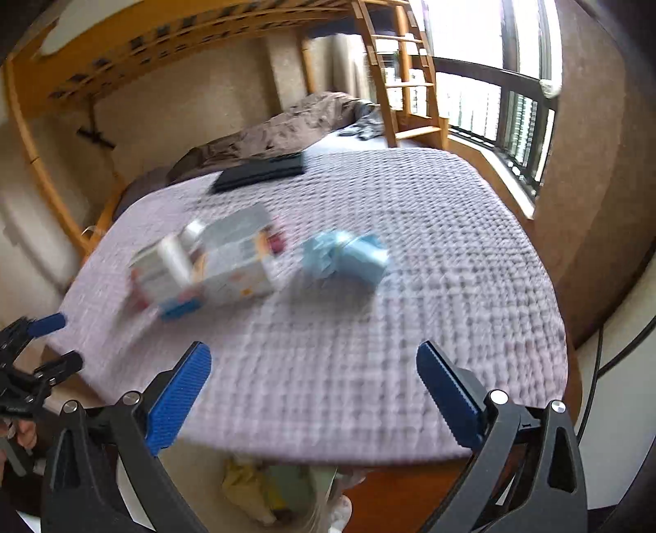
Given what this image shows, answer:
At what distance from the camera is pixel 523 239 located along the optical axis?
0.20 metres

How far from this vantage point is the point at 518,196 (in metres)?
1.01

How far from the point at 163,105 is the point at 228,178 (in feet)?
6.65

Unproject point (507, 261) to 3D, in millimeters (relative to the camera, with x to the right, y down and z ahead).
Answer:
(181, -15, 190)

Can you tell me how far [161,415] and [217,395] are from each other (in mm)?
105

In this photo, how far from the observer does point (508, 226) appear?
0.22 m

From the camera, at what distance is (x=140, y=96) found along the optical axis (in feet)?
4.23

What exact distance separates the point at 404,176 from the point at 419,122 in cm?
131.1

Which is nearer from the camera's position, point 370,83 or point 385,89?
point 385,89

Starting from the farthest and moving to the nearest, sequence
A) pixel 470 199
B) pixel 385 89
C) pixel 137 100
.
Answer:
1. pixel 137 100
2. pixel 385 89
3. pixel 470 199

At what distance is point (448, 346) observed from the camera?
0.506ft

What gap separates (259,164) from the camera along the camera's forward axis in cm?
37.8

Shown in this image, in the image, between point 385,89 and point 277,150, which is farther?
point 277,150

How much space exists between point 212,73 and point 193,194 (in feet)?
6.77

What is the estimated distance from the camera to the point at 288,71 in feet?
5.64

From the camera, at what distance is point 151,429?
0.181 feet

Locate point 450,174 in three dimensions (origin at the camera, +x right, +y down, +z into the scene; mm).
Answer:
(190, -144, 302)
